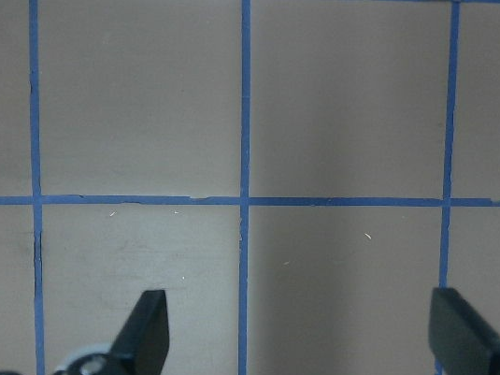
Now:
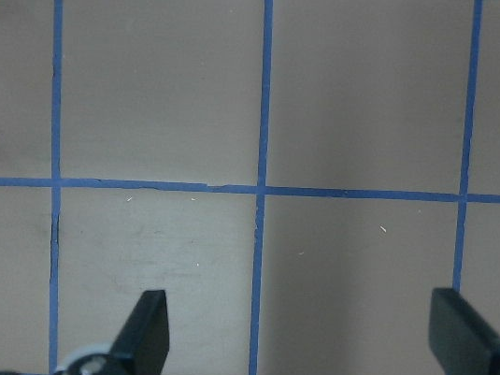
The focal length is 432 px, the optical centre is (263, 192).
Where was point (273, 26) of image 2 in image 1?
[251, 36]
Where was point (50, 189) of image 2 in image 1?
[30, 207]
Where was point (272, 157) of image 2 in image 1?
[254, 167]
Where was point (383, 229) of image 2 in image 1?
[368, 236]
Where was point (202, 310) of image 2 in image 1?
[189, 324]
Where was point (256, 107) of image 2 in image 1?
[237, 117]
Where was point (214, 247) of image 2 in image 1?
[199, 259]
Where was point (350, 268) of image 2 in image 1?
[336, 276]
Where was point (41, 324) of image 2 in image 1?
[27, 342]
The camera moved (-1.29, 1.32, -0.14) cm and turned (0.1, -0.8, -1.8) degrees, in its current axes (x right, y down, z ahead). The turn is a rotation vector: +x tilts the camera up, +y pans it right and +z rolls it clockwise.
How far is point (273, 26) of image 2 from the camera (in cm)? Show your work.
Same point in image 1: (251, 36)
Lens distortion: small
With the camera's turn undone = (251, 36) rotated by (-0.1, 0.8, 1.8) degrees = (262, 37)
Disparity in x = 262 − 273 = -11 px
Pixels from centre = 262 − 263 = -1 px
Depth = (focal length × move right − pixels from centre × move ahead) ÷ disparity = (432 × (-1.29) − (-1) × (-0.14)) ÷ (-11) = (-557.28 − 0.14) ÷ (-11) = -557.42 ÷ (-11) = 50.7 cm
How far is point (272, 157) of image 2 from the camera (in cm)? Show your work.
Same point in image 1: (254, 167)
Lens distortion: small
With the camera's turn undone = (254, 167) rotated by (-0.1, 0.8, 1.8) degrees = (261, 168)
Disparity in x = 261 − 272 = -11 px
Pixels from centre = 261 − 263 = -2 px
Depth = (focal length × move right − pixels from centre × move ahead) ÷ disparity = (432 × (-1.29) − (-2) × (-0.14)) ÷ (-11) = (-557.28 − 0.28) ÷ (-11) = -557.56 ÷ (-11) = 50.7 cm
